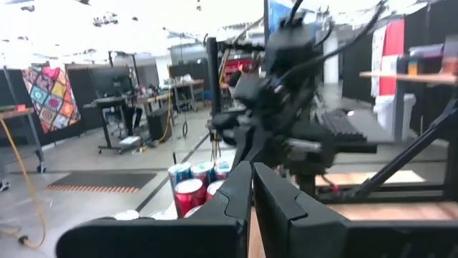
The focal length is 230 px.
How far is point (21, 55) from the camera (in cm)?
472.1
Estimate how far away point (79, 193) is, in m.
2.772
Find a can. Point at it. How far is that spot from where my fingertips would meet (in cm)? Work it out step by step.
Where the fingertips would meet: pixel (252, 171), depth: about 11.0 cm
Can: pixel (189, 189), depth: about 44.7 cm
Forward = object depth - fingertip depth = 44.7 - 11.0 = 33.7 cm
Right of the fingertips: about -8.9 cm
Down from the fingertips: about 9.3 cm
Total distance = sqrt(forward^2 + right^2 + down^2) = sqrt(33.7^2 + (-8.9)^2 + 9.3^2) = 36.1 cm
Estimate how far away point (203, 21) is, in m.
5.117
